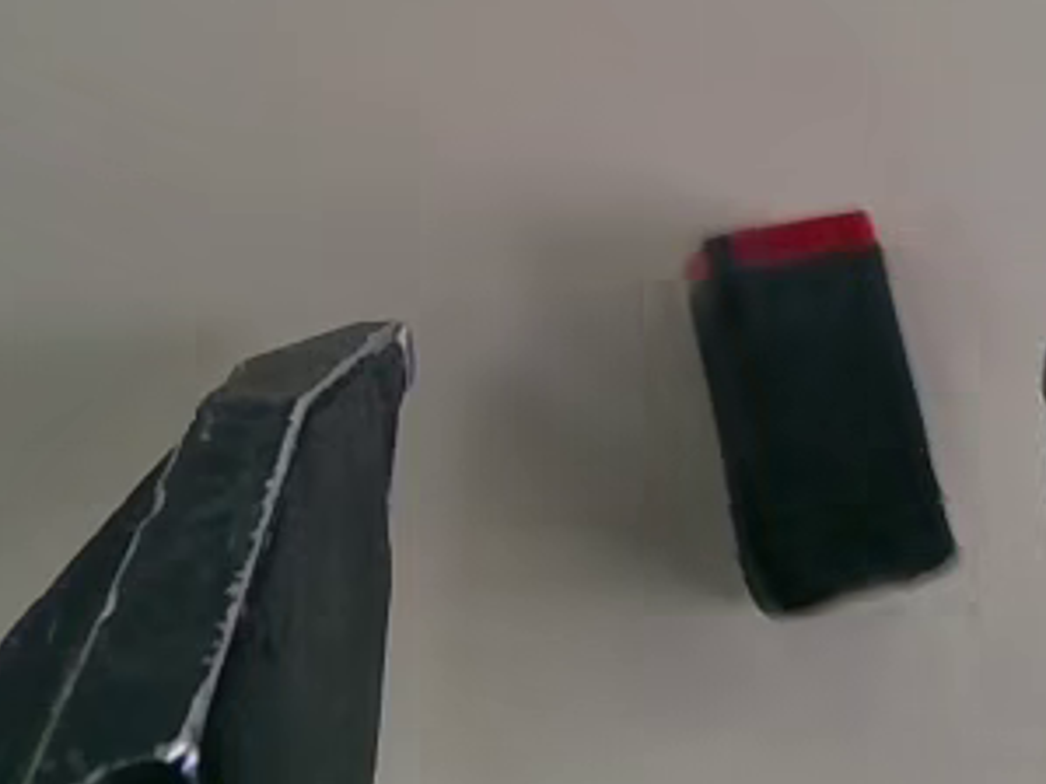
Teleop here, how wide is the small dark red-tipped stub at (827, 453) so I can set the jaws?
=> roughly 0.016 meters
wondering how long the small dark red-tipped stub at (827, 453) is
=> roughly 0.031 meters
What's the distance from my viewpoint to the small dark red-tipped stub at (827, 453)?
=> roughly 0.111 meters
